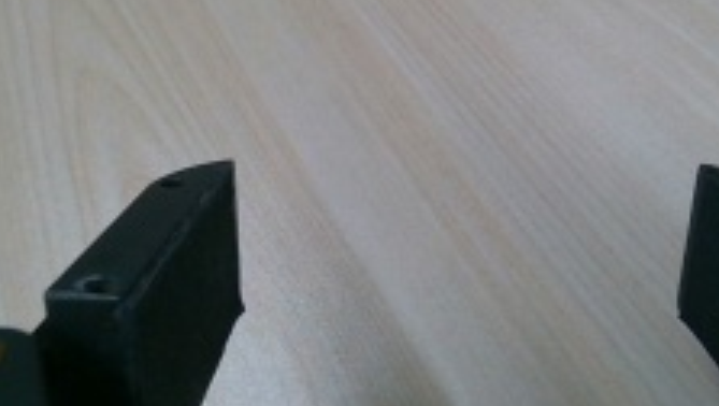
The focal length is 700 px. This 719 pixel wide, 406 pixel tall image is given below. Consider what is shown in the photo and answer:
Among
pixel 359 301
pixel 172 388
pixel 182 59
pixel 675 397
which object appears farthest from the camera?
pixel 182 59

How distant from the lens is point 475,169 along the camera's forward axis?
6.05 inches

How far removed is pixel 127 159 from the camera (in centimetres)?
17.4

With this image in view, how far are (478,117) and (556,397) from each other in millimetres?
65

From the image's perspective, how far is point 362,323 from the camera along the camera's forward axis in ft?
0.463

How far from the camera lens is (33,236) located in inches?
6.62

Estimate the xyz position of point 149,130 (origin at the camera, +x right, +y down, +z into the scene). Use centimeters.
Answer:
(-5.2, -1.8, 17.8)

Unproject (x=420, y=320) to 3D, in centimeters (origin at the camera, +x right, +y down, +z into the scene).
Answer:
(1.2, 2.3, 13.9)

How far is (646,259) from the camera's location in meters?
0.136

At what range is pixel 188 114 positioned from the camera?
0.584ft

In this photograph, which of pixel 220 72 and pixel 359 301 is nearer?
pixel 359 301

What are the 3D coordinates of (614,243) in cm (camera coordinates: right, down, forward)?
(5.1, 0.8, 13.9)

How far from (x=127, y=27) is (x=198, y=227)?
13.5 centimetres

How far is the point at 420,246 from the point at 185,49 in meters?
0.089

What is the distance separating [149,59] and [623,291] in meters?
0.134

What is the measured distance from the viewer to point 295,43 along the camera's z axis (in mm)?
183

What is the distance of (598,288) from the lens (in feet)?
0.443

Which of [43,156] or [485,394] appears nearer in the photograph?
[485,394]

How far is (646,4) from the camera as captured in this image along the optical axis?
0.167 m

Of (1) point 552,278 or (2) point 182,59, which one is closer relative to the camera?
(1) point 552,278

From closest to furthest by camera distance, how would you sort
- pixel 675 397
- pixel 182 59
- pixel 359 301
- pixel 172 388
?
pixel 172 388
pixel 675 397
pixel 359 301
pixel 182 59

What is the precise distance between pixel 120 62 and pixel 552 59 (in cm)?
11.5
